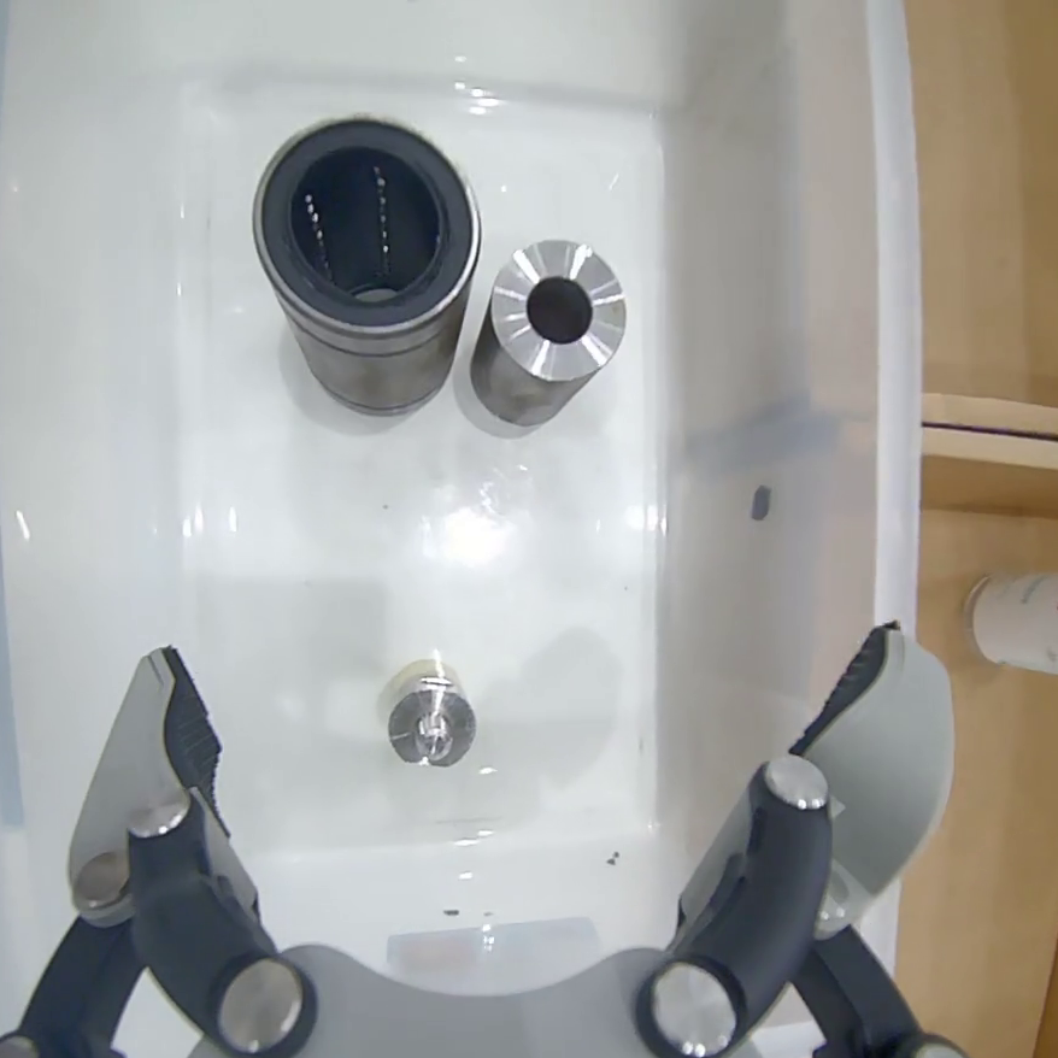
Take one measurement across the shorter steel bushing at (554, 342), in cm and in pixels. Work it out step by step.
Real size ≈ 3.7 cm
Edges: (494, 282), (591, 379)
Size in the image = sqrt((591 - 494)^2 + (379 - 282)^2) = 137 px
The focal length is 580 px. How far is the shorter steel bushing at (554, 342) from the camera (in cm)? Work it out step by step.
Depth = focal length * real size / size in the image = 580 * 3.7 / 137 = 15.7 cm
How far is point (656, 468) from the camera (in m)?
0.215
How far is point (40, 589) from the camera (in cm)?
18.3
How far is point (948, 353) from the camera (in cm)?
22.6
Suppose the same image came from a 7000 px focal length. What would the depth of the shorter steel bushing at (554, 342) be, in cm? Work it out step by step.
Depth = focal length * real size / size in the image = 7000 * 3.7 / 137 = 189.1 cm
